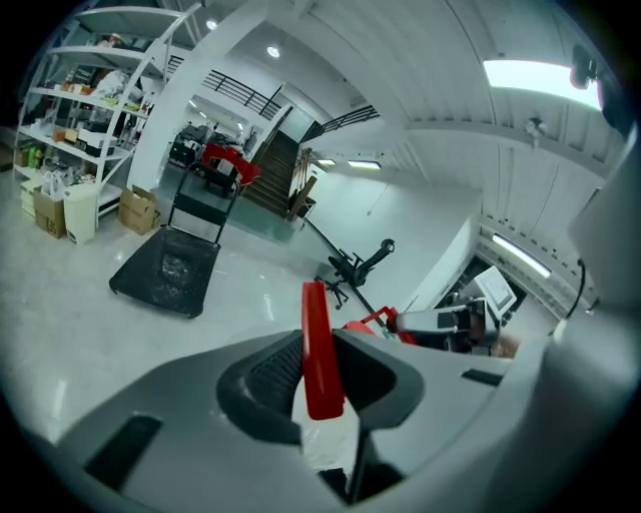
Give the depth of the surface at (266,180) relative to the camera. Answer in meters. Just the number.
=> 3.82
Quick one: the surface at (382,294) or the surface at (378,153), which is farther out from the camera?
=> surface at (378,153)
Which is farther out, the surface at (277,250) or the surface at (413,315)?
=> surface at (277,250)
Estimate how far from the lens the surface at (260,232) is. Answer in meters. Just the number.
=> 2.06
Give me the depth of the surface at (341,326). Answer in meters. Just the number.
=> 1.76
